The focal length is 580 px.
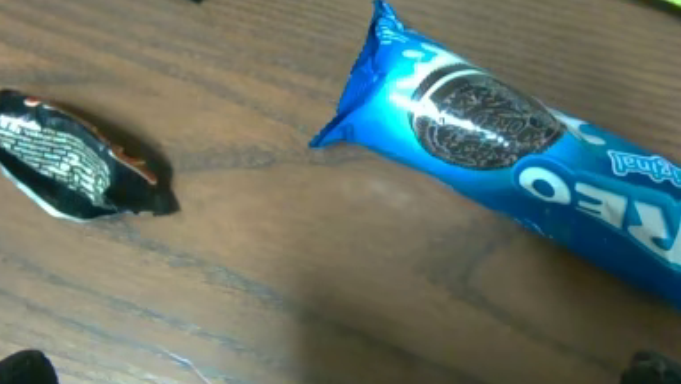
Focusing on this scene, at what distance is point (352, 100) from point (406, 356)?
88mm

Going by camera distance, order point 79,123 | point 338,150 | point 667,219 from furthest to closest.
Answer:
point 338,150 → point 79,123 → point 667,219

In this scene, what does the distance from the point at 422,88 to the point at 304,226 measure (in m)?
0.067

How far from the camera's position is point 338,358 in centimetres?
19.4

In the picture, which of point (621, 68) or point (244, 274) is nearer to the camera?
point (244, 274)

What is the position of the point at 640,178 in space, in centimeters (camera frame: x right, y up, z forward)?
(8.8, 0.4, 16.9)

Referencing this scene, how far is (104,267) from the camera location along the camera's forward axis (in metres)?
0.204

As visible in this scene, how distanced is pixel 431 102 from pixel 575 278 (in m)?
0.084

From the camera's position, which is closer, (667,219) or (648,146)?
(667,219)

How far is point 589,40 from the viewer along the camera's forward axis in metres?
0.241

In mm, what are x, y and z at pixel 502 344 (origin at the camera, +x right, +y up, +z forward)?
(55, -51, 196)

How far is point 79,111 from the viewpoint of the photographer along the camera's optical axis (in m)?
0.226

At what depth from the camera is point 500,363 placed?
19.4cm

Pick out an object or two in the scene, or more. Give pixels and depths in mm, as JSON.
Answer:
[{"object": "blue pack", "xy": [623, 198], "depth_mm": 169}]

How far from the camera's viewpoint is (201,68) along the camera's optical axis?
0.767 ft

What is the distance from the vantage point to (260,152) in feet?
0.724

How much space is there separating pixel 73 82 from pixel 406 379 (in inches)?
6.77

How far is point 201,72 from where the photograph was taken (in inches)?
9.18
